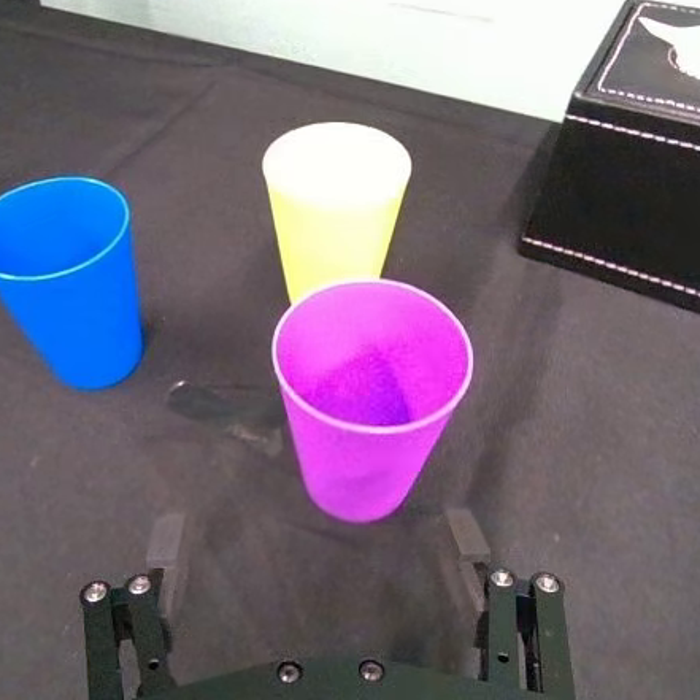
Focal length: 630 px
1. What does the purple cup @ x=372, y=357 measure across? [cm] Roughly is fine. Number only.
6
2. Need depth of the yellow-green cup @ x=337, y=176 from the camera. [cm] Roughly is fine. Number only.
30
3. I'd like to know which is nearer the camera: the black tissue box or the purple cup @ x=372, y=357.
purple cup
